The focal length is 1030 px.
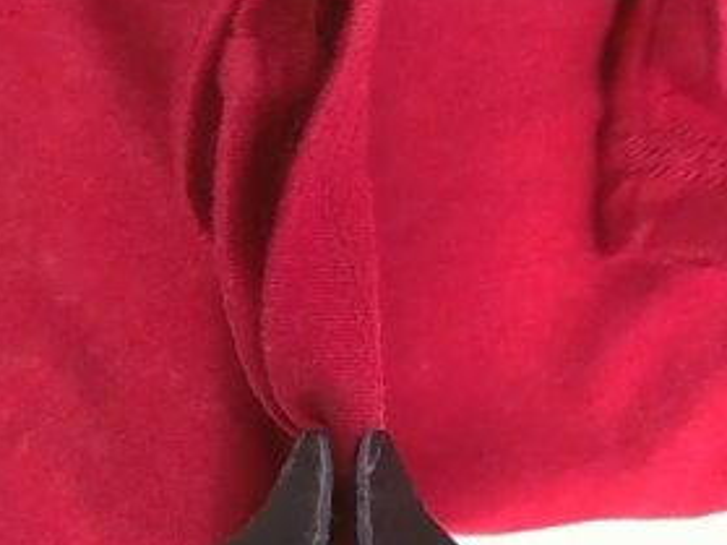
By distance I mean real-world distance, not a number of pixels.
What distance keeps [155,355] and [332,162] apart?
5.5 centimetres

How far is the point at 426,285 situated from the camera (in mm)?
198

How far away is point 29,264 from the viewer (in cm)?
17.3

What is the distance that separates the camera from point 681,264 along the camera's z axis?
8.10 inches

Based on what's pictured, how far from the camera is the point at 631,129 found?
0.194m

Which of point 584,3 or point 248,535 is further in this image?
point 584,3

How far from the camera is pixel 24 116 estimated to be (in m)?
0.168

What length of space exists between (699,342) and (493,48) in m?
0.075

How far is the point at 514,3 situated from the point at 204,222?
6.7 cm

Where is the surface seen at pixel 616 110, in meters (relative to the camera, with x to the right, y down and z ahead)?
(0.047, -0.030, 0.193)

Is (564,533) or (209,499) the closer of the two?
(209,499)

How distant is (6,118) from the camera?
6.61 inches

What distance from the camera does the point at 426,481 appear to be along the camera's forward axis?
202 millimetres

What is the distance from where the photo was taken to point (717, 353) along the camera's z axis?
0.211 metres

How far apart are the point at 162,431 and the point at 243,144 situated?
0.056 m

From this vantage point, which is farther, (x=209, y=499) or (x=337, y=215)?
(x=209, y=499)

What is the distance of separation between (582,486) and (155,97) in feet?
0.373

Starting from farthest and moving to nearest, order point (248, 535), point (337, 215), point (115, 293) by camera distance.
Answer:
point (115, 293)
point (337, 215)
point (248, 535)

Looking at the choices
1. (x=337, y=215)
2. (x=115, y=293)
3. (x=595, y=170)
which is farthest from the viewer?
(x=595, y=170)

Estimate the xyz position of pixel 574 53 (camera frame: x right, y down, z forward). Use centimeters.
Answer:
(3.8, -4.0, 18.9)

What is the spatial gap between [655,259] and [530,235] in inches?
1.01

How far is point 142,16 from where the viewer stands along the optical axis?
0.168m

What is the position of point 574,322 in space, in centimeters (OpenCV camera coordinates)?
(4.2, 1.0, 20.5)
